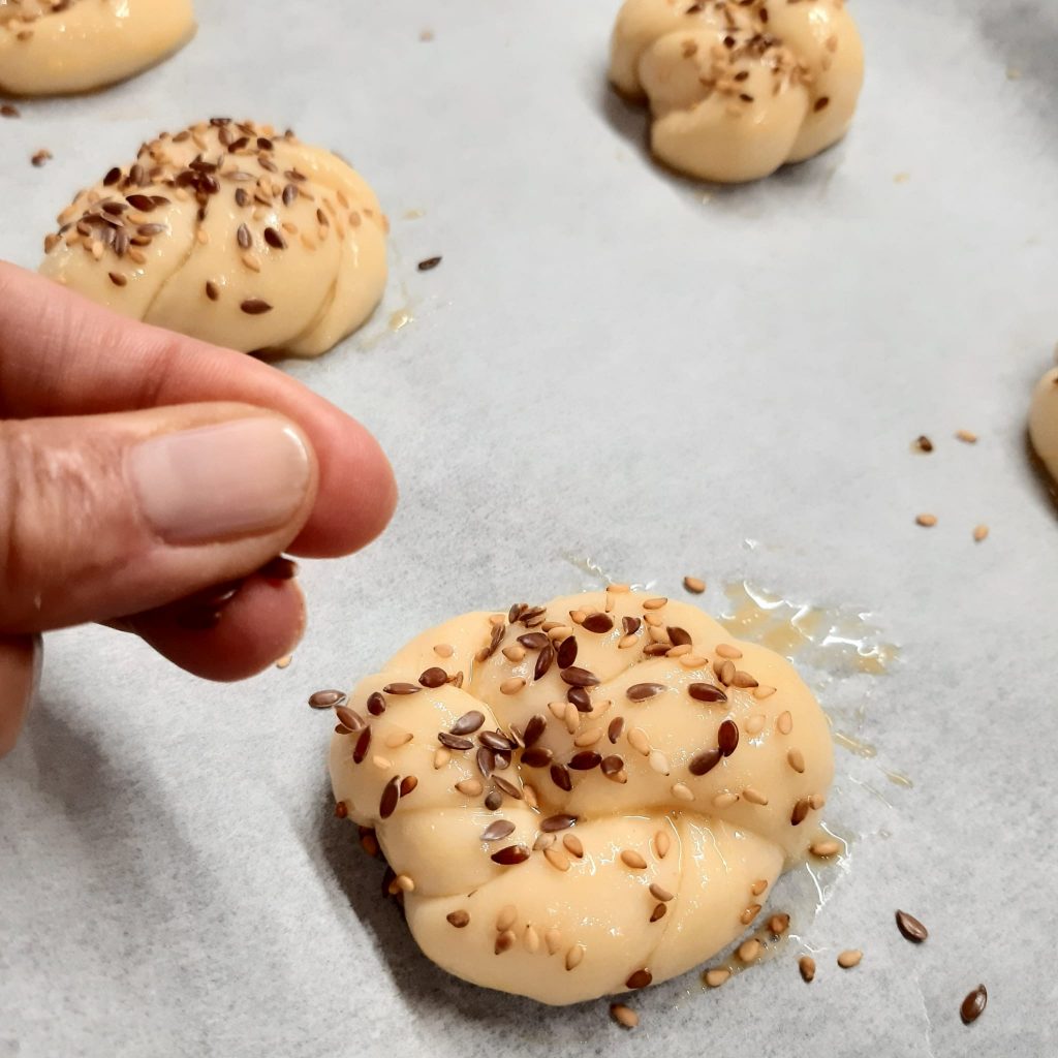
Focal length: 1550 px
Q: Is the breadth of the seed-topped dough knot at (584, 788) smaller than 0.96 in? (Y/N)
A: N
